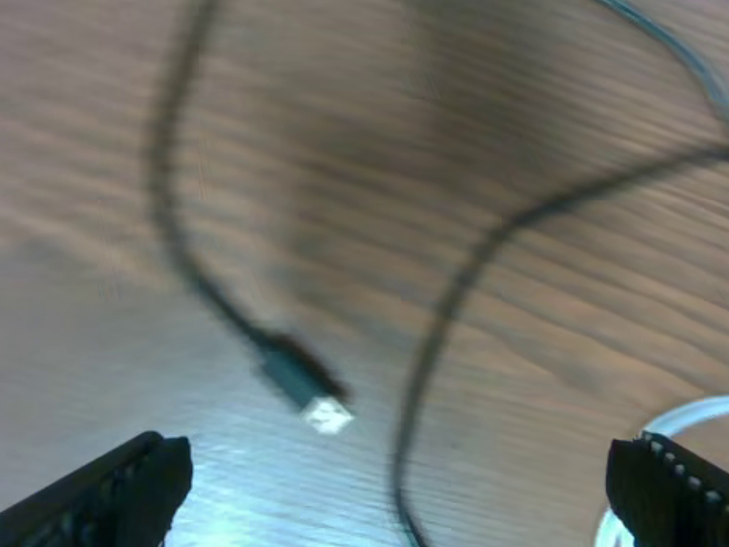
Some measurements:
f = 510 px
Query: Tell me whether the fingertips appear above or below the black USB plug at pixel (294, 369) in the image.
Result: below
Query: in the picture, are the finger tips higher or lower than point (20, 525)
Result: higher
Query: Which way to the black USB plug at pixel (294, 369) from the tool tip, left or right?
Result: left
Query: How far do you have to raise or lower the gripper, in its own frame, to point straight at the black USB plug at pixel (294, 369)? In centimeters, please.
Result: 4.5 down
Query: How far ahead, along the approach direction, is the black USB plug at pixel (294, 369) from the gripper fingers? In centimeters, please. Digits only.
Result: 9.2
